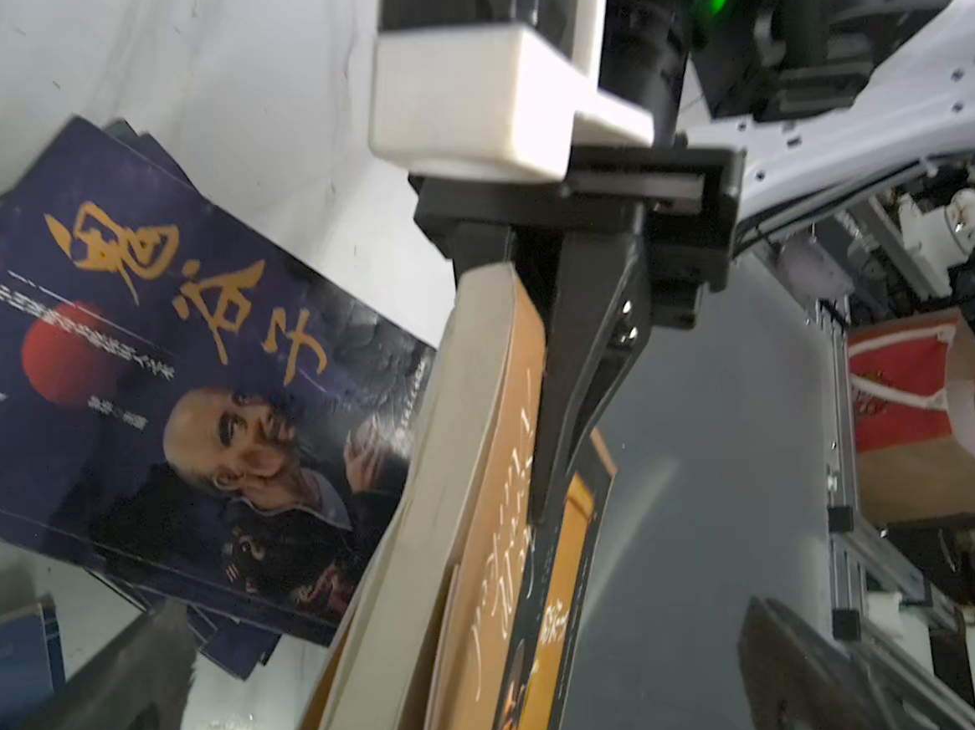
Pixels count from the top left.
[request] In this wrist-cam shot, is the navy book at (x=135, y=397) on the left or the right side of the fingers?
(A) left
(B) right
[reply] A
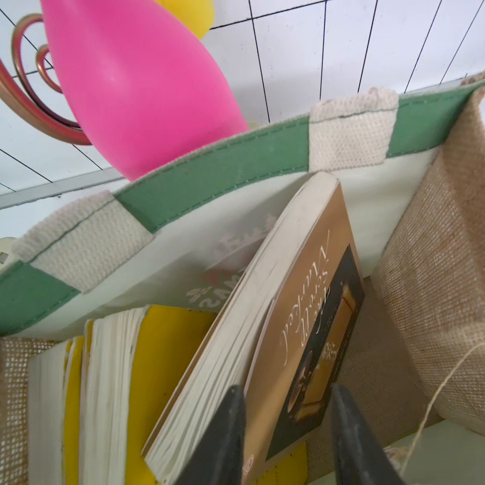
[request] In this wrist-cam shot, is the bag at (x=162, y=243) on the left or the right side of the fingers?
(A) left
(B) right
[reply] A
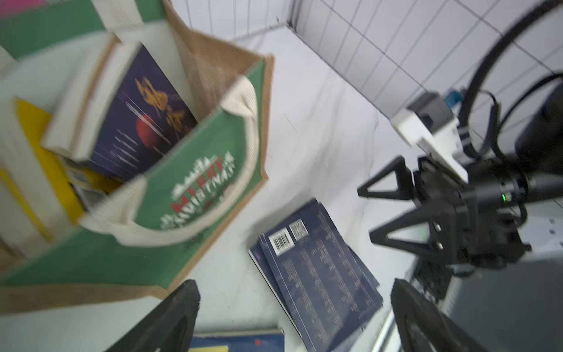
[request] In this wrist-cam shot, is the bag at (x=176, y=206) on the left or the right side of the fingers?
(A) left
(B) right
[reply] A
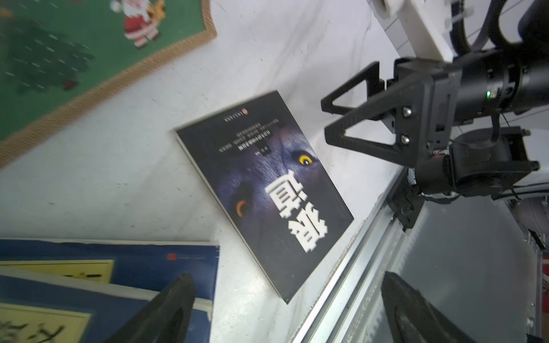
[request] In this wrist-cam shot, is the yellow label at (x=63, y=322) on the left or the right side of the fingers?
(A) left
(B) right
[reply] A
